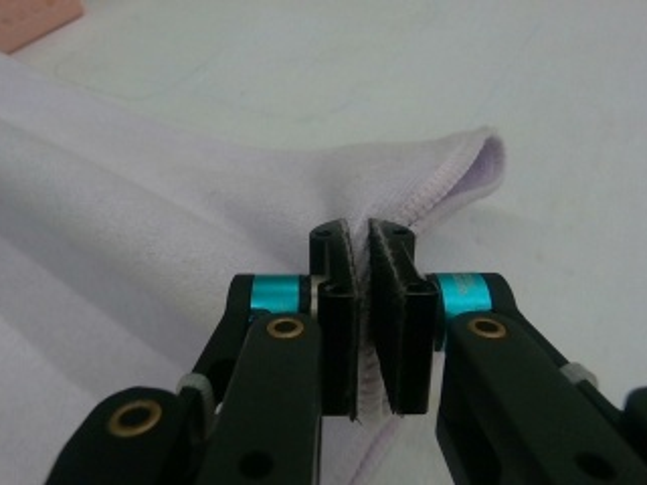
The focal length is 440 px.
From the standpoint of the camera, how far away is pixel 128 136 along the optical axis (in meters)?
0.231

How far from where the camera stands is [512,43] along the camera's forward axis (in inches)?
10.59

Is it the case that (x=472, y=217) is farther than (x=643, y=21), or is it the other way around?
(x=643, y=21)

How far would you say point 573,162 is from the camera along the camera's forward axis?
0.199 meters

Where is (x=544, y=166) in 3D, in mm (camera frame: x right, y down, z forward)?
(100, -34, 201)

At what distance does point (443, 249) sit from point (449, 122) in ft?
0.277

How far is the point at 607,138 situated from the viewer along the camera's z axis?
0.206 metres

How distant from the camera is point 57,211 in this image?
182 mm

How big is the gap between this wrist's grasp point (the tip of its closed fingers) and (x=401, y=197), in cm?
3.9

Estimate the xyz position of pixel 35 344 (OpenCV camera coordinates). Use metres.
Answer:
(-0.122, 0.043, 0.182)

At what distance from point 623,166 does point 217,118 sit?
0.215 m

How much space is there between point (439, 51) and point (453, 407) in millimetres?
256

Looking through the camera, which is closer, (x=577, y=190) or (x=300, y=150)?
(x=577, y=190)

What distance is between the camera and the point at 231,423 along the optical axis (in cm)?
5.1

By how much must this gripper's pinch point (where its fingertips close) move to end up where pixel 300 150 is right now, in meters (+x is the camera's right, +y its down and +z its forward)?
(-0.018, -0.054, 0.117)

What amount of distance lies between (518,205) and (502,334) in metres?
0.136

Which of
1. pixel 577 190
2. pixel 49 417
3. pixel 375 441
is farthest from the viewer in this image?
pixel 577 190

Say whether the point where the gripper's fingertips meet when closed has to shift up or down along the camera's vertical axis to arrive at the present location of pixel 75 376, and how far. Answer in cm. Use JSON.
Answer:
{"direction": "down", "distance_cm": 4.7}

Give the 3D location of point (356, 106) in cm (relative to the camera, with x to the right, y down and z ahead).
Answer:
(1.9, -7.8, 25.3)

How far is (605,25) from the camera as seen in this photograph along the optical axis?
0.265 metres

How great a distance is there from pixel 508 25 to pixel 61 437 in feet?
1.067

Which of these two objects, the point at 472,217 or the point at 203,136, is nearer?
the point at 472,217

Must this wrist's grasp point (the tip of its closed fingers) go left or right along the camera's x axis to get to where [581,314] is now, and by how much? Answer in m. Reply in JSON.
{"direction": "right", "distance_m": 0.084}

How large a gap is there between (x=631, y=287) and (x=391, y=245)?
0.116 m

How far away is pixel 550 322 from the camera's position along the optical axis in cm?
15.4

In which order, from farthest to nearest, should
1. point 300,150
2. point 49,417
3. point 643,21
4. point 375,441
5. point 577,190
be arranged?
point 643,21 > point 300,150 > point 577,190 > point 49,417 > point 375,441

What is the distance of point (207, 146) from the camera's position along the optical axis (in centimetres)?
22.5
